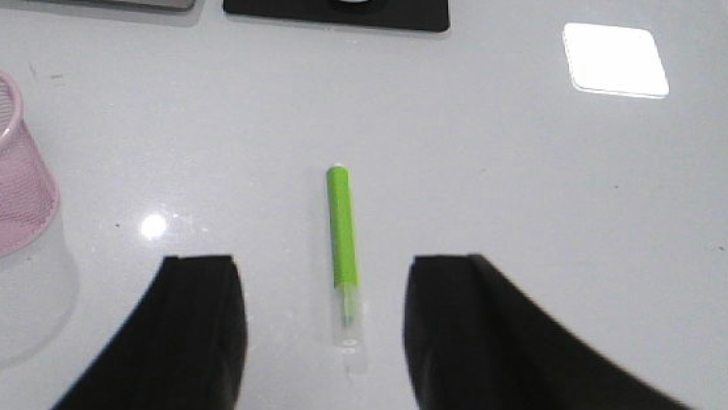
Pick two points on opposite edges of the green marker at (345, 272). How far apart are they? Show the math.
Real span: about 12.6 cm
Edges: (338, 164), (350, 347)
Span in the image = sqrt((350 - 338)^2 + (347 - 164)^2) = 183 px
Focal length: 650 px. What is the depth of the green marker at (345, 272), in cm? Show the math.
Depth = focal length * real span / span in the image = 650 * 12.6 / 183 = 44.8 cm
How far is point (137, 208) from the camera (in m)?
0.454
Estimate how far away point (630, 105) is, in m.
0.535
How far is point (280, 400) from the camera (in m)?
0.376
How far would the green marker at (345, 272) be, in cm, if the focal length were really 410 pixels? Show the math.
Depth = focal length * real span / span in the image = 410 * 12.6 / 183 = 28.2 cm
